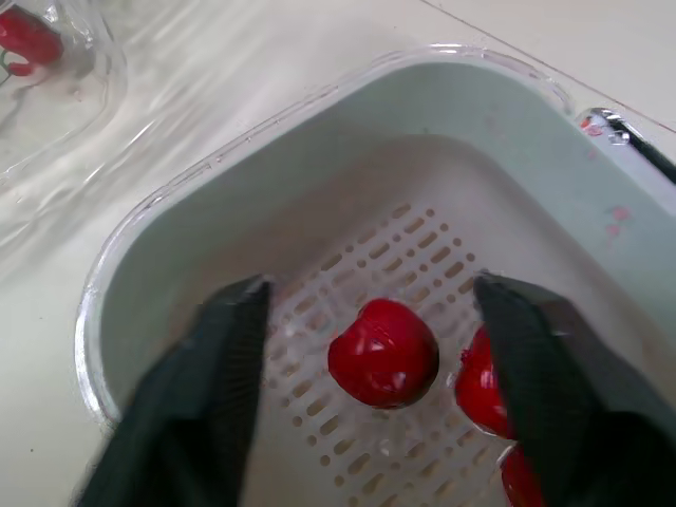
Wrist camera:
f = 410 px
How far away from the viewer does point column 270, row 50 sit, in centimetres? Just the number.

22.2

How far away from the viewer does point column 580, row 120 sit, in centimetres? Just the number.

11.2

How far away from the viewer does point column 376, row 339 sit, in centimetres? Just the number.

12.3

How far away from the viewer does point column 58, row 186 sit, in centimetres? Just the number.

19.7

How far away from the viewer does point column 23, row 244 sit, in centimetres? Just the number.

19.0

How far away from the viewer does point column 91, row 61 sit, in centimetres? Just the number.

21.6

